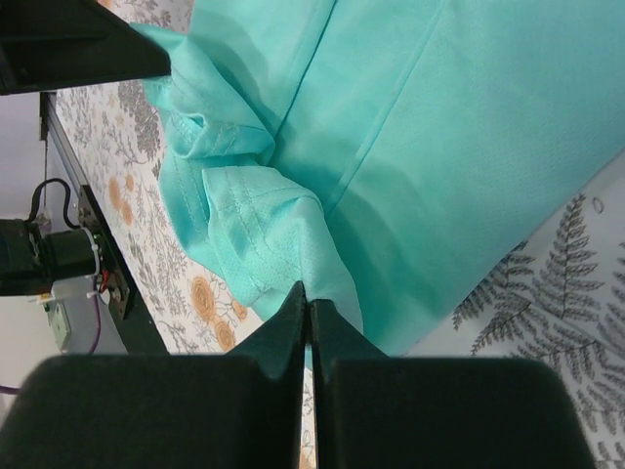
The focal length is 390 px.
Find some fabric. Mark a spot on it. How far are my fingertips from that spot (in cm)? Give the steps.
Where the fingertips would meet: pixel (309, 288), depth ≈ 14.9 cm
Fabric: pixel (392, 142), depth ≈ 17.1 cm
Ahead = object depth − fingertip depth = 17.1 − 14.9 = 2.2 cm
Right of the fingertips ≈ 3.7 cm
Down from the fingertips ≈ -6.2 cm
Straight-line distance = √(ahead² + right² + down²) = √(2.2² + 3.7² + (-6.2)²) = 7.5 cm
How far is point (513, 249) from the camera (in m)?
0.15
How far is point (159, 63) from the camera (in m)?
0.22
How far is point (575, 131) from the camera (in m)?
0.12
